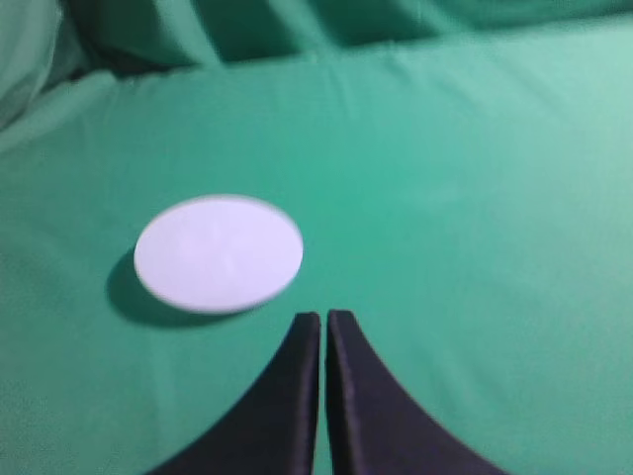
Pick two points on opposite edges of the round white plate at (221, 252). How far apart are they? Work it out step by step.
Actual size ≈ 11.6 cm
Edge pixels: (135, 254), (302, 254)
Apparent size = 302 - 135 = 167 px
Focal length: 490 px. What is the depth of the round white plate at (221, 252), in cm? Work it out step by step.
Depth = focal length · actual size / apparent size = 490 · 11.6 / 167 = 34.0 cm
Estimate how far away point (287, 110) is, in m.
0.54
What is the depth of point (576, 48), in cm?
62.0
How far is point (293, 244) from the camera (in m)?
0.35
